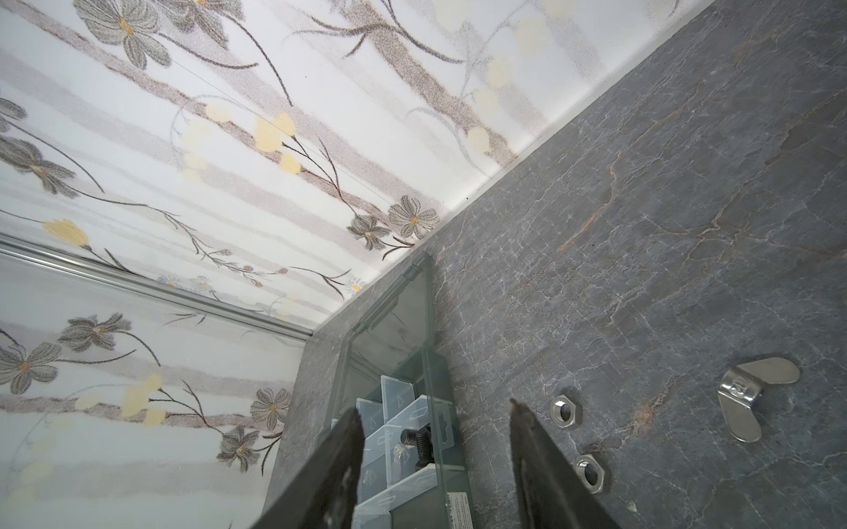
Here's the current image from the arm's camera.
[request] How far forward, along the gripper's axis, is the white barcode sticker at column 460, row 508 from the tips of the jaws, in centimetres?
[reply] 8.9 centimetres
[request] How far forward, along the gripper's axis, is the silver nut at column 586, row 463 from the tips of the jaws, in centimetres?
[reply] 8.2 centimetres
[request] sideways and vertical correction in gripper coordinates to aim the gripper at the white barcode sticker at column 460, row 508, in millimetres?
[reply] 26 millimetres to the right, 240 millimetres down
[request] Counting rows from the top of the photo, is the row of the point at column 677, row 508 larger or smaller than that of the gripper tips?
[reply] Larger
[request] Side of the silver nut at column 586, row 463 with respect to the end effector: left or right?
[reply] Right
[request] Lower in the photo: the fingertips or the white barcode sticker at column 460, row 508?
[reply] The white barcode sticker at column 460, row 508
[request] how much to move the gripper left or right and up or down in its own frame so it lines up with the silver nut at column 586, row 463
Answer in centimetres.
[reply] 12.5 centimetres to the right, 16.4 centimetres down
